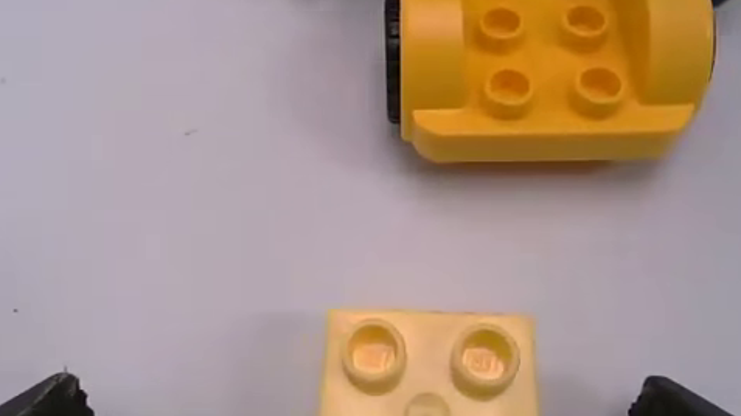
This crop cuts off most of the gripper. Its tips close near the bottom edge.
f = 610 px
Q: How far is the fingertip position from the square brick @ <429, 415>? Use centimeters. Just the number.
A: 1.4
